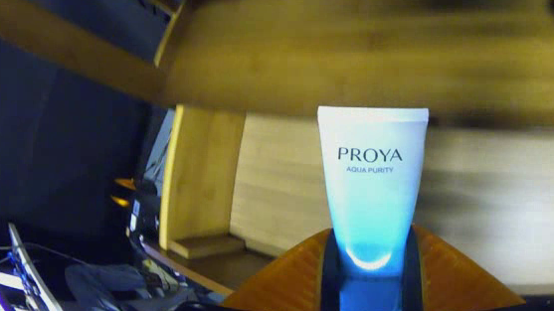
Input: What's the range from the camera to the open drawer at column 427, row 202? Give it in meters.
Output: I'd say 0.273m.
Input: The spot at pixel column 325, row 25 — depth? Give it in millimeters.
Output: Roughly 227mm.
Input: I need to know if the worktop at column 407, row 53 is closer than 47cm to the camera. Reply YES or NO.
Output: YES
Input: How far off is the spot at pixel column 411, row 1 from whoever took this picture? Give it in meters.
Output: About 0.190m from the camera.
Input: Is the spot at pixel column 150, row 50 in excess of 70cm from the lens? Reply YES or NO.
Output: YES
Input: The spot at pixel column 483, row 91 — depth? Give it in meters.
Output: The camera is 0.159m from the spot at pixel column 483, row 91.
